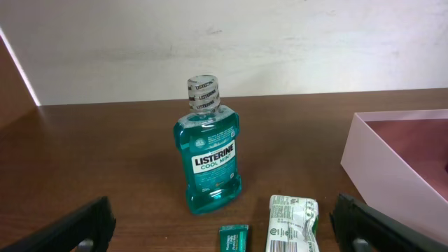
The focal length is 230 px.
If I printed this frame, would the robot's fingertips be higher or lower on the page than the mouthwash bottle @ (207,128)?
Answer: lower
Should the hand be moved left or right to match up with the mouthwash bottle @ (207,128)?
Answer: left
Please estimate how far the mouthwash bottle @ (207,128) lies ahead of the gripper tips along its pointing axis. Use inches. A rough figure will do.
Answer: 6 inches
